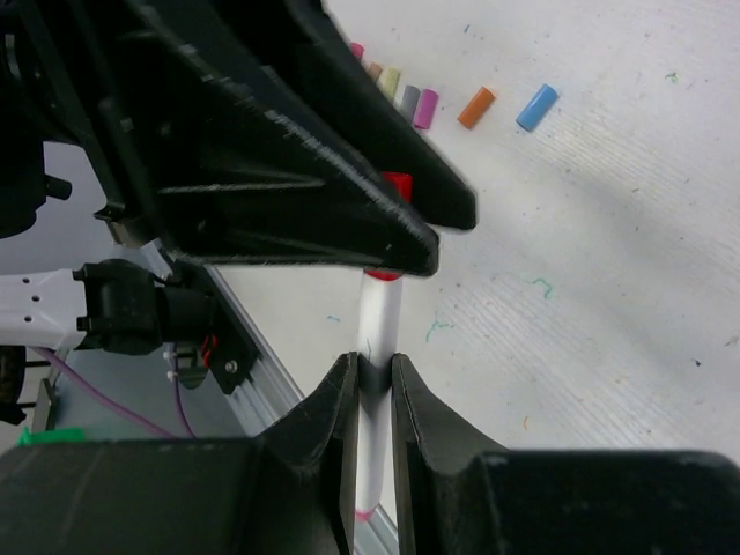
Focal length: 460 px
[request] What's the depth of the spot at pixel x=232, y=189 in this frame? Give it in mm.
[reply] About 125 millimetres
[request] Tell me the distance from the camera to the white pen at x=379, y=318. Give it in mm.
[reply] About 132 millimetres
[request] how far away is the spot at pixel x=611, y=243 from the camera in this shot
Give it in mm.
[reply] About 285 millimetres
[request] Which would the camera see as farther away: the spot at pixel x=408, y=470 or the spot at pixel x=348, y=177?
[reply] The spot at pixel x=348, y=177
[request] how far away is the spot at pixel x=371, y=170 from the camera in this shot
Give it in mm.
[reply] About 113 millimetres
[request] How far does the spot at pixel x=371, y=170 sit from the spot at pixel x=611, y=243? Give it in mm.
[reply] About 227 millimetres
[request] Okay, the spot at pixel x=224, y=211 versus the spot at pixel x=480, y=100: which one's closer to the camera?
[reply] The spot at pixel x=224, y=211
